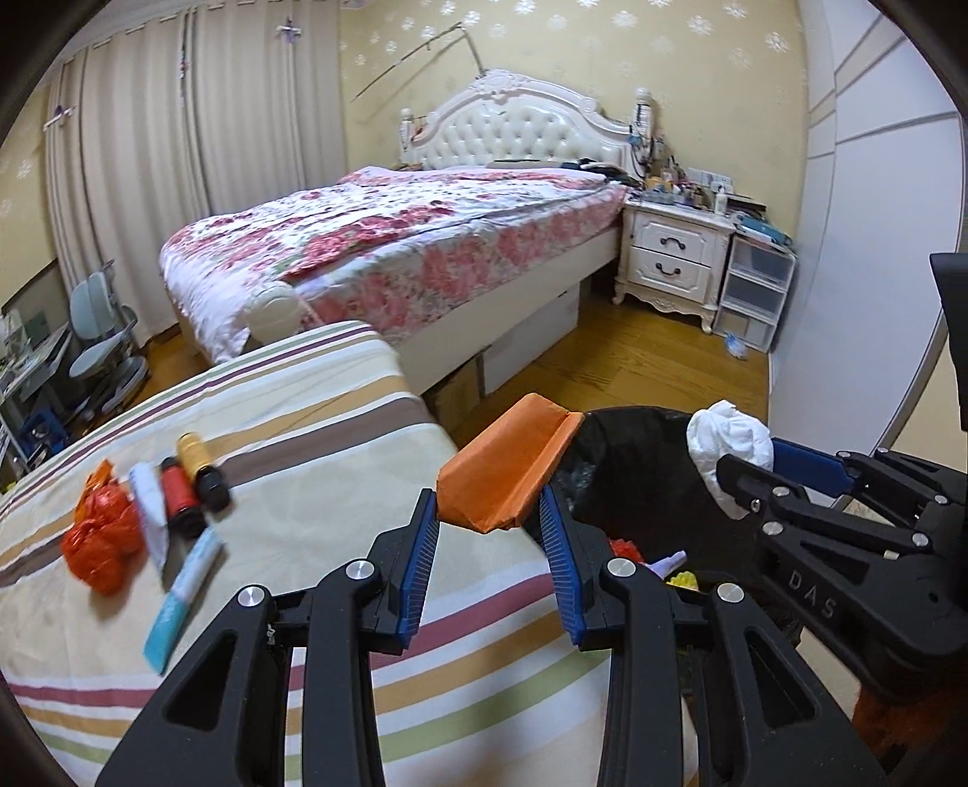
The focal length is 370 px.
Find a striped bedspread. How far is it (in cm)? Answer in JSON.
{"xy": [320, 438], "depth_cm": 23.3}
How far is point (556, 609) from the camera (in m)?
0.149
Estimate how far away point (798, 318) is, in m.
1.095
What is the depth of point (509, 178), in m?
1.445
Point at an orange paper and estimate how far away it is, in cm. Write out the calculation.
Position in the image: (489, 487)
Endpoints: (471, 443), (543, 485)
Apparent size = √((543 − 471)² + (485 − 443)²) = 83 px
Real size ≈ 2.8 cm
Depth = focal length × real size / apparent size = 370 × 2.8 / 83 = 12.5 cm
